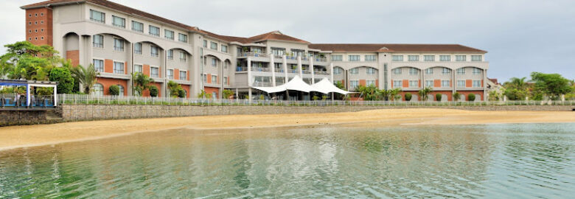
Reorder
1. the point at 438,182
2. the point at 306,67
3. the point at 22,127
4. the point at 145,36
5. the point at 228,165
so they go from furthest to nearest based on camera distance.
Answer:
the point at 306,67 > the point at 145,36 > the point at 22,127 > the point at 228,165 > the point at 438,182

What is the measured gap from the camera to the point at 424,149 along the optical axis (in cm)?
1812

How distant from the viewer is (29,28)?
147ft

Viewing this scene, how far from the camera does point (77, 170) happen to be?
13766 mm

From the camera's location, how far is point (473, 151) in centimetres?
1755

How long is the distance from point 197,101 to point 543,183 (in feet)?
125

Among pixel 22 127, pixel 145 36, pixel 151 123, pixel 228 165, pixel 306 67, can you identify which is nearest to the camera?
pixel 228 165

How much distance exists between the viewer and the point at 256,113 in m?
50.0

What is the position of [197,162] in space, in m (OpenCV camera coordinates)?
(-3.48, 2.43, 15.25)

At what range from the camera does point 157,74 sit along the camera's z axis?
52219 millimetres

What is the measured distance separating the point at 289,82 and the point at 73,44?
28.0 metres

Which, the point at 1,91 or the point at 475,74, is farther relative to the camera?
the point at 475,74

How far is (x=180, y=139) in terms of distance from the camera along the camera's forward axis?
2391 centimetres

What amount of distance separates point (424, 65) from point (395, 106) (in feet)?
82.4

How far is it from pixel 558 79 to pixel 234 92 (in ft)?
200

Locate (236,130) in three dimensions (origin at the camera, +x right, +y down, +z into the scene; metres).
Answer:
(-4.01, 2.45, 30.92)

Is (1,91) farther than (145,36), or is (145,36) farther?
(145,36)

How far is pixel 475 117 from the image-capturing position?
1823 inches

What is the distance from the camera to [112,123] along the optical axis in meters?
32.8

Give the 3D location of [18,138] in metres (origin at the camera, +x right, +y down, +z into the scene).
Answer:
(-16.08, 2.31, 23.59)

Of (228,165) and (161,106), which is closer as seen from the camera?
(228,165)

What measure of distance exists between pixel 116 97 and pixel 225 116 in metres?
12.6

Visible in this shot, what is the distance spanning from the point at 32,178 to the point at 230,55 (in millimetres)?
53964
